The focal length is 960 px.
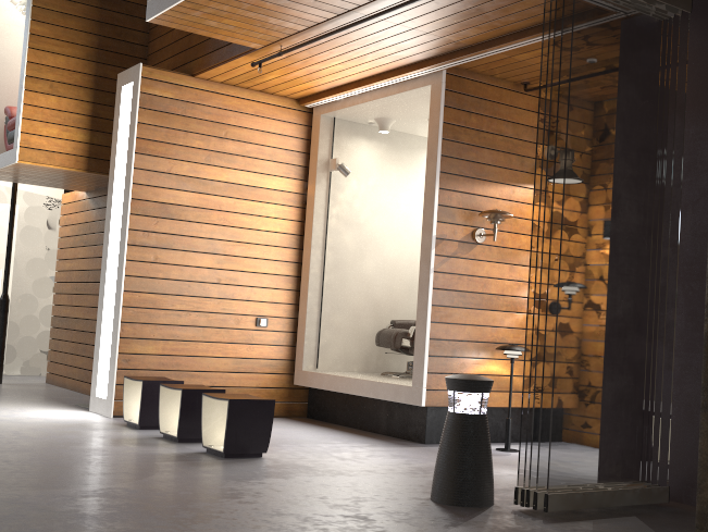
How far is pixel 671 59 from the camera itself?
218 inches

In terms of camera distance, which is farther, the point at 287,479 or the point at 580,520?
the point at 287,479

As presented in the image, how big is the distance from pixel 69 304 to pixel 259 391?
321cm

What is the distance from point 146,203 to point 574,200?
454 cm

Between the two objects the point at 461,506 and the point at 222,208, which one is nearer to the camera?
the point at 461,506

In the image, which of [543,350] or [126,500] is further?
[543,350]

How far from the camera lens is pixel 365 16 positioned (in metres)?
6.70

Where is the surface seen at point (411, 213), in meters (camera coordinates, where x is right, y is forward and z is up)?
(0.59, 9.87, 0.54)

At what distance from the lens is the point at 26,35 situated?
9.14m

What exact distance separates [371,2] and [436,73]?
1.51 m

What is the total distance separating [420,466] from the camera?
6.53m

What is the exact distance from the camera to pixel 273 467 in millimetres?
6079

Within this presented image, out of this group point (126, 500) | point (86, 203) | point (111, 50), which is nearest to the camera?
point (126, 500)

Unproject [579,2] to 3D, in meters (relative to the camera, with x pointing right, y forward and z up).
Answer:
(1.21, 5.13, 1.41)

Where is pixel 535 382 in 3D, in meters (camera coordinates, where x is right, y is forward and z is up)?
(0.97, 5.10, -0.62)

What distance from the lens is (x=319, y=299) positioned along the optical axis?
9238mm

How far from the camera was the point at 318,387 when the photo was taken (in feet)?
29.1

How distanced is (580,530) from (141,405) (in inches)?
157

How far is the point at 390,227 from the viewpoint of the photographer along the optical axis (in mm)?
9719

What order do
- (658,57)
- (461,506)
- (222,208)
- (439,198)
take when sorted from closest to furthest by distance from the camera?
(461,506) < (658,57) < (439,198) < (222,208)

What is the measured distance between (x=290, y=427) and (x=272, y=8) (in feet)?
12.0

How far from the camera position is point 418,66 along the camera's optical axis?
7.73m

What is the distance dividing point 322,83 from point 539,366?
4.33 meters
